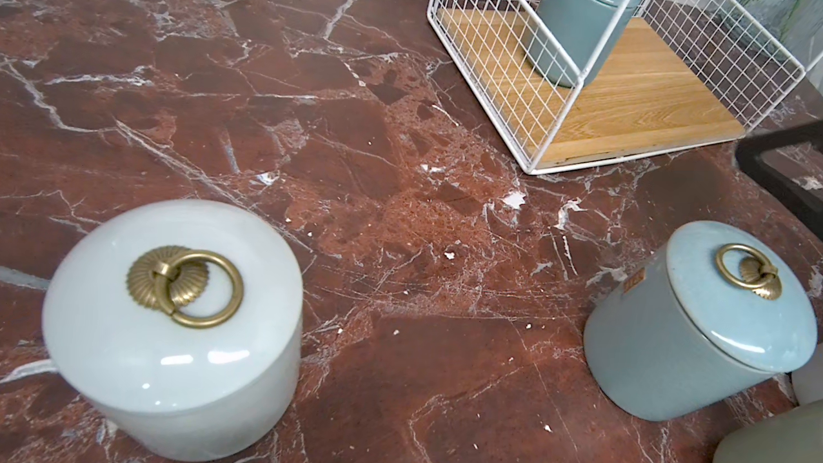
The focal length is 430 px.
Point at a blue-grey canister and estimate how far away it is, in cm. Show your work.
Pixel: (706, 323)
Edge pixels: (663, 247), (725, 397)
Size in pixels = sqrt((725 - 663)^2 + (397 - 247)^2) = 162 px
True size ≈ 7.7 cm
Depth = focal length * true size / size in pixels = 430 * 7.7 / 162 = 20.4 cm
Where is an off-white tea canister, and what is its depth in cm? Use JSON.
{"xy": [173, 293], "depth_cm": 12.9}
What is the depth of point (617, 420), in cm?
25.7
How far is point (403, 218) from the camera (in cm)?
28.6
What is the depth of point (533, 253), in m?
0.304
